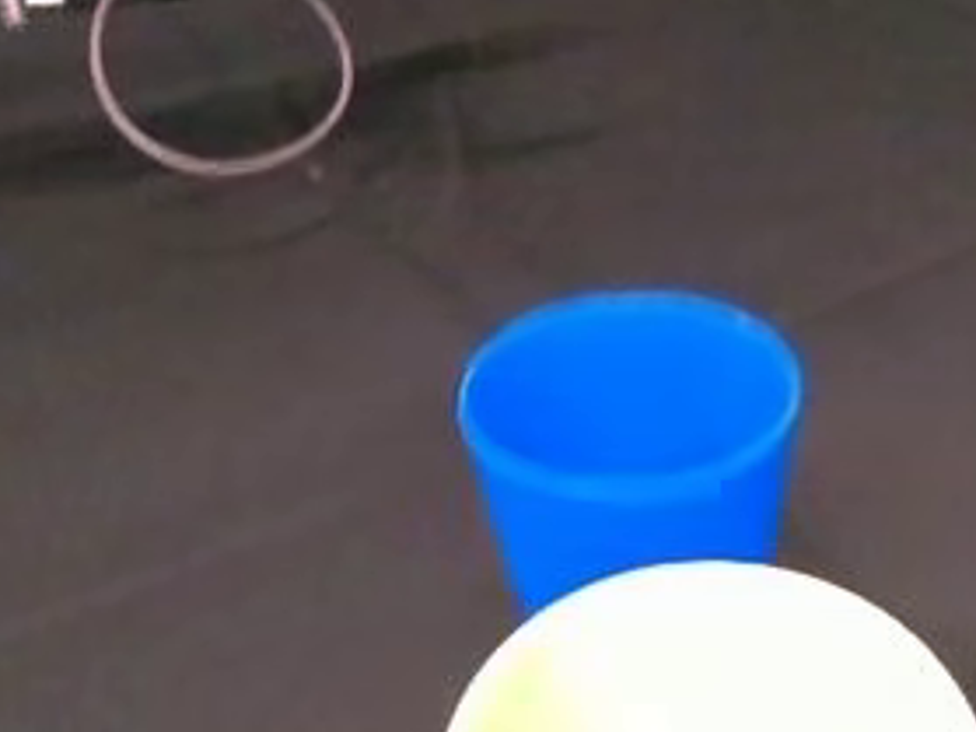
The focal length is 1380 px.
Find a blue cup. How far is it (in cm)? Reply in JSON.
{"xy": [627, 422], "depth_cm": 29.7}
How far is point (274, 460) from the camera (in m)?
0.382
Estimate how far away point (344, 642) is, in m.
0.324
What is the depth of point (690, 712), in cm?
17.0
